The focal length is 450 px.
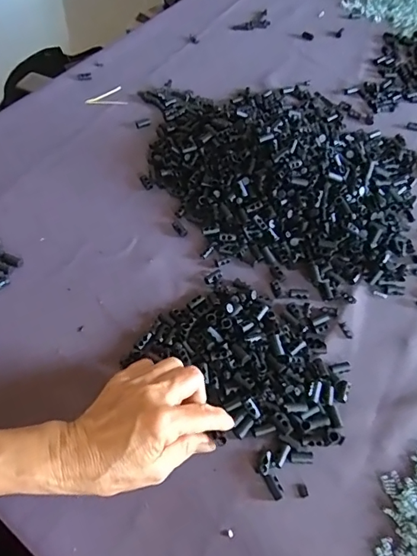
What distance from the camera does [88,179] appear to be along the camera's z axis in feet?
1.694

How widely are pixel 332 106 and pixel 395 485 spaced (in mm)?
480

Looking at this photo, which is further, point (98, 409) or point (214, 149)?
point (214, 149)

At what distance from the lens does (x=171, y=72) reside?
65.3cm

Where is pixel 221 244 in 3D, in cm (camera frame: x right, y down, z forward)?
(1.2, -3.7, 47.3)

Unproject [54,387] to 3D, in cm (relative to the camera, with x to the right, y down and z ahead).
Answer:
(-13.4, 9.4, 38.1)

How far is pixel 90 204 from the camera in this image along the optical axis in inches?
19.54

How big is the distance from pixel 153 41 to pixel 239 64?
14.6 cm

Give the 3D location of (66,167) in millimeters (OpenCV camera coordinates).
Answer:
(-174, -136, 526)

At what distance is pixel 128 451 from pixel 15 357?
15.7 cm

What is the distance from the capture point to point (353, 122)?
0.611 metres

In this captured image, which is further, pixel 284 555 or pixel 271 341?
pixel 271 341

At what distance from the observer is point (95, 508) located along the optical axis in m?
0.333

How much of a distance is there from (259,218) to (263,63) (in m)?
0.344

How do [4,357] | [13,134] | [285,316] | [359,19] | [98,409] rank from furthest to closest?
[359,19]
[13,134]
[285,316]
[4,357]
[98,409]

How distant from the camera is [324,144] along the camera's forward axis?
0.511 meters

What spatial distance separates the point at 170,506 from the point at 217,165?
13.40 inches

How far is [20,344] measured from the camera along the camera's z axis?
0.403 meters

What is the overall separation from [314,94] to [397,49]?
20.3 cm

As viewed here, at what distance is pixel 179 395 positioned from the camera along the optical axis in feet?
1.112

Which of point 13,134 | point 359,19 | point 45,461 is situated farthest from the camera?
point 359,19

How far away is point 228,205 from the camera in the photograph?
48.5 centimetres

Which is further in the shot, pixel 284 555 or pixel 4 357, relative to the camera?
pixel 4 357
